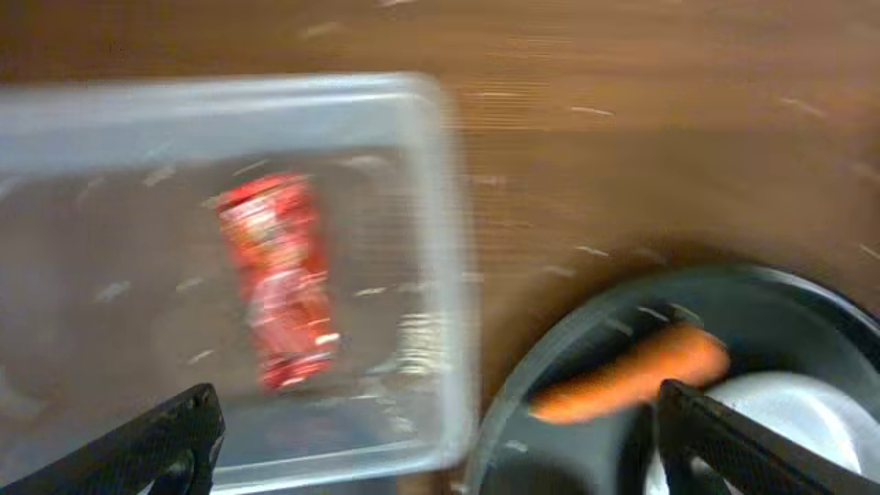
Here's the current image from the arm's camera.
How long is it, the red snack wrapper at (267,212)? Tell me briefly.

around 13.1cm

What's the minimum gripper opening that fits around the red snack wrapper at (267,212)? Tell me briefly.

Probably around 5.9cm.

